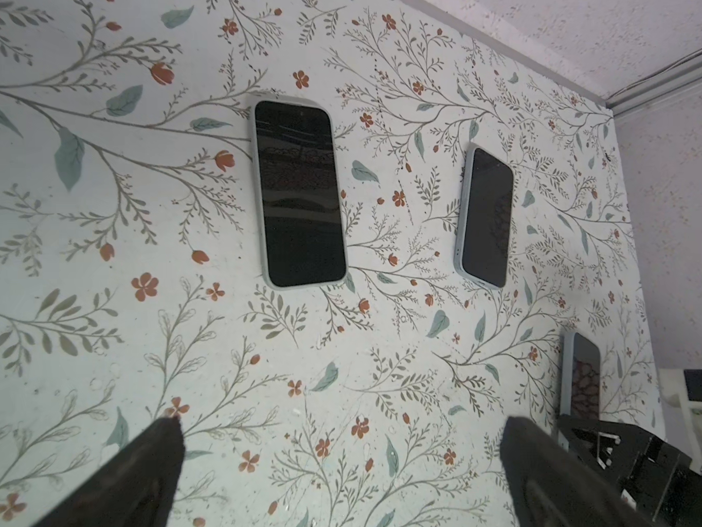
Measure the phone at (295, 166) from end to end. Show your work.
Actual size ≈ 15.1 cm
Edge pixels: (290, 98), (306, 285)
Size in pixels = sqrt((306 - 290)^2 + (285 - 98)^2) = 188 px
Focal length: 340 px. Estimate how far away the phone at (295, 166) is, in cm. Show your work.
Distance = focal length * actual size / size in pixels = 340 * 15.1 / 188 = 27.3 cm
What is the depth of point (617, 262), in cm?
54.6
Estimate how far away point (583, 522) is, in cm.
6.2
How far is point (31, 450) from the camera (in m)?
0.195
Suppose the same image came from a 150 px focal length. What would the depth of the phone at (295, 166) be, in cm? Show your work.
Distance = focal length * actual size / size in pixels = 150 * 15.1 / 188 = 12.0 cm
